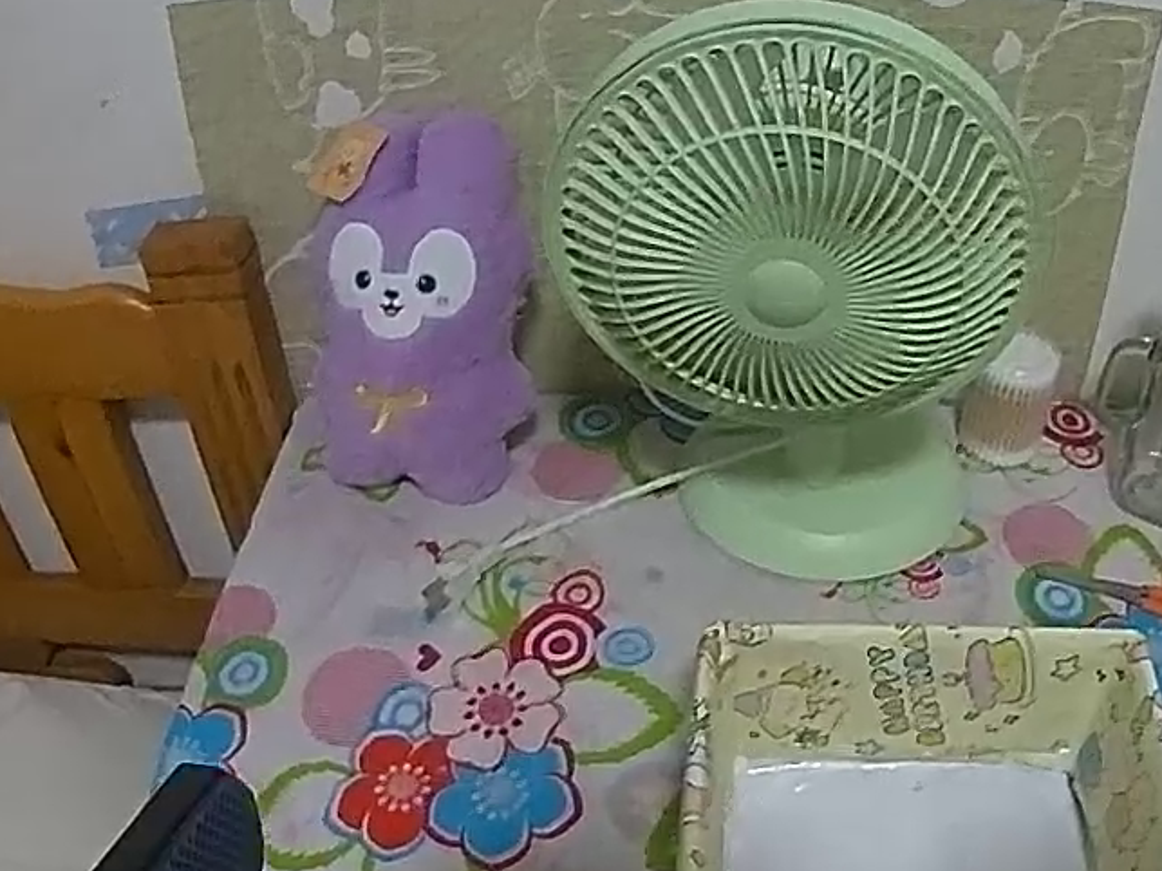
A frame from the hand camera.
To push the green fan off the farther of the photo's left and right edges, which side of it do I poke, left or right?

right

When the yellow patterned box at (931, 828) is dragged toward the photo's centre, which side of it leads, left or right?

left

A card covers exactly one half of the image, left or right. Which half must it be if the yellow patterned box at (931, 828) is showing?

left

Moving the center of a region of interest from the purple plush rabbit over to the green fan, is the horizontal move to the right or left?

right

